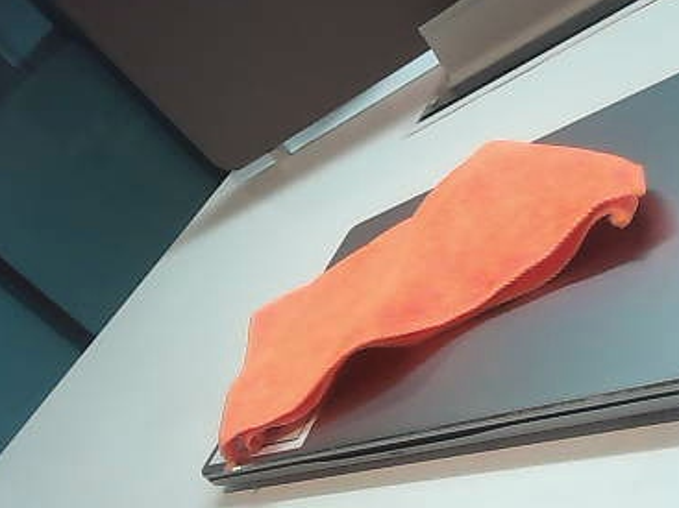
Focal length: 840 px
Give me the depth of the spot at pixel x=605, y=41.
The spot at pixel x=605, y=41 sits about 62.2 cm away.
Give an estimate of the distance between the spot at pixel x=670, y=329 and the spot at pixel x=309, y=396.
roughly 19.8 cm
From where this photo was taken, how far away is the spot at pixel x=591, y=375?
31.0 cm from the camera.
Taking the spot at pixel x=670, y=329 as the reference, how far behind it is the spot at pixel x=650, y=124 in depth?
12.7 cm, approximately.
